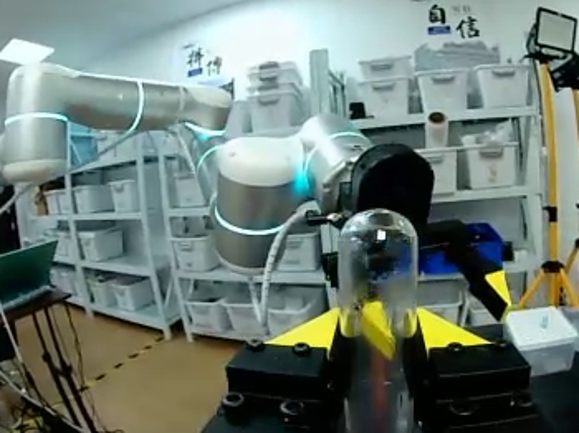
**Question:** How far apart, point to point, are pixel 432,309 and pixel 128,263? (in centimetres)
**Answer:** 238.9cm

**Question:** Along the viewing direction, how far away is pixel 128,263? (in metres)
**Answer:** 2.758m

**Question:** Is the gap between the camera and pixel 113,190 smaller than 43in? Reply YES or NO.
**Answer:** NO

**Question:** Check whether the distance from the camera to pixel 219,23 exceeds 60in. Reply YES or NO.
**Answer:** YES

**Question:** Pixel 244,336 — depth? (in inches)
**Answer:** 87.8in

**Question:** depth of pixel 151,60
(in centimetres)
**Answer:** 299.2cm

